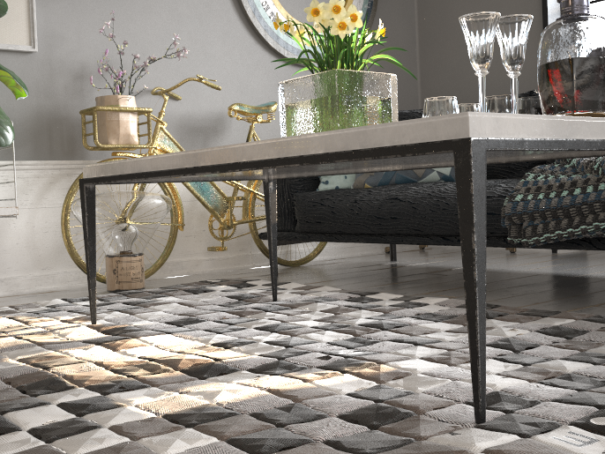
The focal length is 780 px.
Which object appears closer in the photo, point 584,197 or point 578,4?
point 578,4

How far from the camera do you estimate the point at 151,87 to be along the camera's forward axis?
3.89m

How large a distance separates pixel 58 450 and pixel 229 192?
10.1 ft

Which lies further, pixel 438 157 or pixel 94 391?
pixel 438 157

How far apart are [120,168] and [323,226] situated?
4.52 feet

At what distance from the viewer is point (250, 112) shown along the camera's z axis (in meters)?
3.99

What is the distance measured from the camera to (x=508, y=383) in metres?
1.48

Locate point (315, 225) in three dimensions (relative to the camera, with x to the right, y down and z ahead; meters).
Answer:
(0.05, -0.01, 3.41)

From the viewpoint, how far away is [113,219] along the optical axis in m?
3.16

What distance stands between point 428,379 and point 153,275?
2542mm

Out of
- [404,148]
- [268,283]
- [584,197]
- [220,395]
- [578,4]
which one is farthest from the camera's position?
[268,283]

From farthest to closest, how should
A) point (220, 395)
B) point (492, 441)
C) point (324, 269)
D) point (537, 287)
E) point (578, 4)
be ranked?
point (324, 269)
point (537, 287)
point (578, 4)
point (220, 395)
point (492, 441)

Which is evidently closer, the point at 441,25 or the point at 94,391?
the point at 94,391

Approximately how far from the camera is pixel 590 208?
238 cm

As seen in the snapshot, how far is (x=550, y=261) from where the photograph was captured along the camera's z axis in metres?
3.99

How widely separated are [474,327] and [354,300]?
148 centimetres

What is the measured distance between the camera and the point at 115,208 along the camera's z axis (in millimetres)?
3129

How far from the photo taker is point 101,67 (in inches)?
143

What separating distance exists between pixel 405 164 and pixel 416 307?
621mm

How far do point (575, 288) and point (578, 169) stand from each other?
520 mm

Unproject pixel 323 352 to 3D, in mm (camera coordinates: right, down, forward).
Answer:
(47, 290, 1823)

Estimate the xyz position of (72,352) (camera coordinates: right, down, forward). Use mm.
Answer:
(-575, 313, 1931)

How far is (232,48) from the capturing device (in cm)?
421
